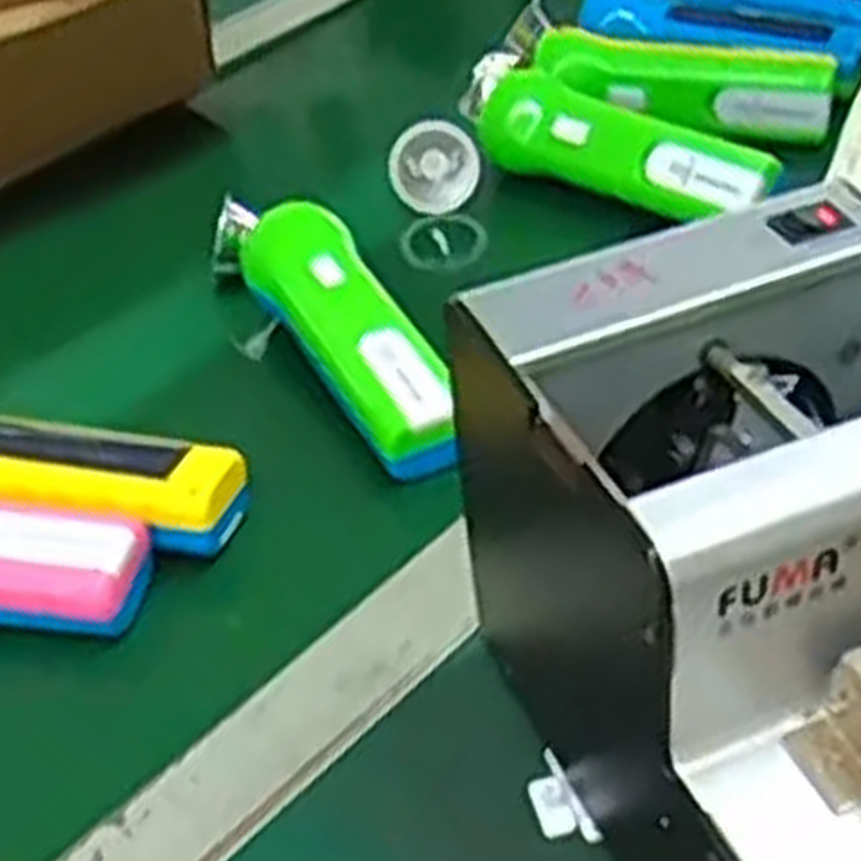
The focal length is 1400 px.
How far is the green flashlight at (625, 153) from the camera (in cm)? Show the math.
Endpoints: (473, 90), (768, 194)
Real size ≈ 15.6 cm
Size in pixels = √((768 - 473)² + (194 - 90)²) = 313 px
Depth = focal length × real size / size in pixels = 1400 × 15.6 / 313 = 69.8 cm
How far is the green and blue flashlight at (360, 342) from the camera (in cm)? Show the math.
Endpoints: (261, 212), (453, 463)
Real size ≈ 13.4 cm
Size in pixels = √((453 - 261)² + (463 - 212)²) = 316 px
Depth = focal length × real size / size in pixels = 1400 × 13.4 / 316 = 59.4 cm
